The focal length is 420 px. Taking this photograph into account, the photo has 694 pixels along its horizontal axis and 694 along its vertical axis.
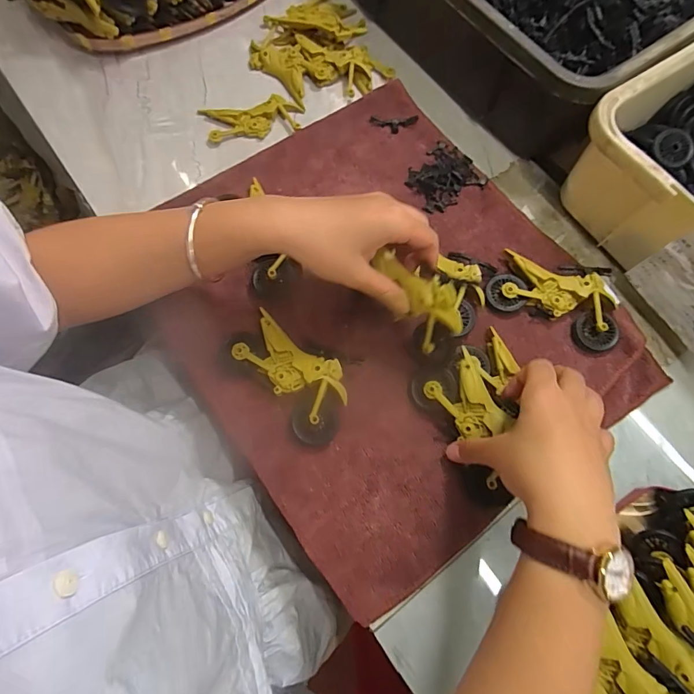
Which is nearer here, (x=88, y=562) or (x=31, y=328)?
(x=88, y=562)

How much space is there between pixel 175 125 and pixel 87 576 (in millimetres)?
415

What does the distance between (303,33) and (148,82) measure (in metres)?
0.18

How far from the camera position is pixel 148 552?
24.0 cm

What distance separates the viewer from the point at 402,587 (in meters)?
0.31

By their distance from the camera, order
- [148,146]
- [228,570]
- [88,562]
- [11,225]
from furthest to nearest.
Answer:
[148,146] > [228,570] > [11,225] > [88,562]

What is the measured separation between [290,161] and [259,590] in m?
0.39

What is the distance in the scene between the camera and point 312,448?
0.34 meters

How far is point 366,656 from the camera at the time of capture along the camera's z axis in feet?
2.09

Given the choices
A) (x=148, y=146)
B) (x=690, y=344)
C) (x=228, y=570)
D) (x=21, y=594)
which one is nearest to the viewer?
(x=21, y=594)

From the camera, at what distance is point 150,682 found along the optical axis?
0.618ft

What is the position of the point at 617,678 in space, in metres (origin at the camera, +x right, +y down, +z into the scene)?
(0.174, 0.213, 0.271)

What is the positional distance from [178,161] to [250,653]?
429 mm

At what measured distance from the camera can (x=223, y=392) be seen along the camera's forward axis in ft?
1.14

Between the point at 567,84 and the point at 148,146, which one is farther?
the point at 148,146

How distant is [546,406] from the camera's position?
0.27 m

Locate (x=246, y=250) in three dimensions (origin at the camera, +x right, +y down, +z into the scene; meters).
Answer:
(-0.067, -0.065, 0.282)

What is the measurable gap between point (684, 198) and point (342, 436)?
31.5 cm

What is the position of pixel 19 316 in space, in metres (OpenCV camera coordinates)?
(-0.194, -0.018, 0.249)

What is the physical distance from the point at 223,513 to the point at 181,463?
55 mm

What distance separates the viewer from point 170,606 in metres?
0.23

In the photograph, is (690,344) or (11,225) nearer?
(11,225)

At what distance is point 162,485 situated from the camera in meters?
0.31
